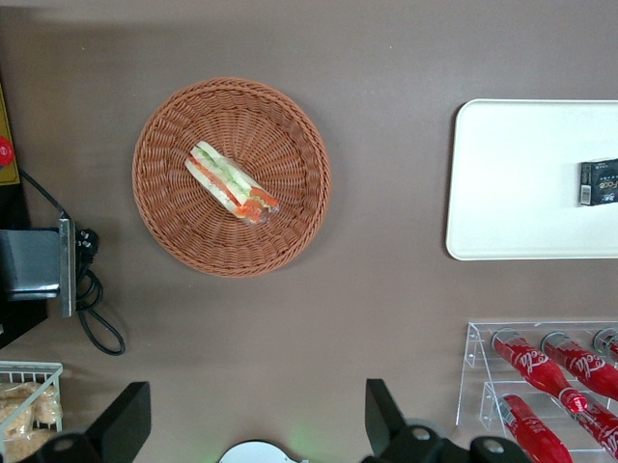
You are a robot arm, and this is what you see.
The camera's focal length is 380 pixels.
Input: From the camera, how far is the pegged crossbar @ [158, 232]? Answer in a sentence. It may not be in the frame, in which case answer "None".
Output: None
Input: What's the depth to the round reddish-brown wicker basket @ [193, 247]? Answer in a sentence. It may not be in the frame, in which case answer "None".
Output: In this image, the depth of the round reddish-brown wicker basket @ [193, 247] is roughly 59.5 centimetres.
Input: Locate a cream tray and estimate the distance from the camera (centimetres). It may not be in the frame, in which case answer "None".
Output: [521, 193], 63.2 centimetres
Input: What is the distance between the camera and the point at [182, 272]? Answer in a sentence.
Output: The camera is separated from the point at [182, 272] by 64.0 centimetres.
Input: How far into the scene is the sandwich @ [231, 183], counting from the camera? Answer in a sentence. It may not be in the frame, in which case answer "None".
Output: The distance between the lens and the sandwich @ [231, 183] is 49.9 centimetres.
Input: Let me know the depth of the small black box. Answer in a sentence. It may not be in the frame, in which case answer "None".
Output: In camera coordinates, the small black box has a depth of 60.8 centimetres.
